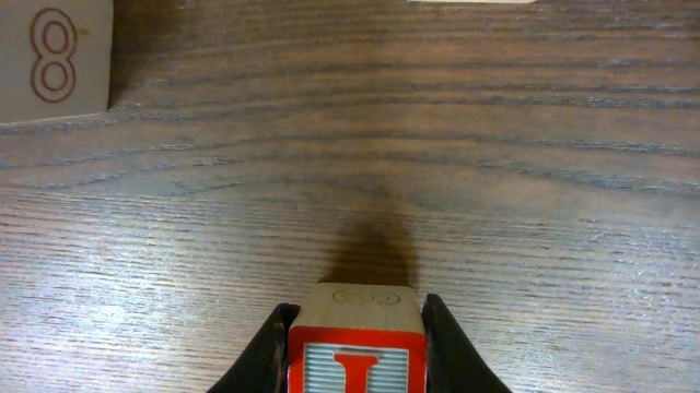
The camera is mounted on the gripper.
Question: Camera-to-spot at [457, 46] range?
Answer: 84 millimetres.

Question: Camera-to-spot at [579, 210] range?
Answer: 93 millimetres.

Question: Camera-to-spot at [588, 258] range?
Answer: 97 millimetres.

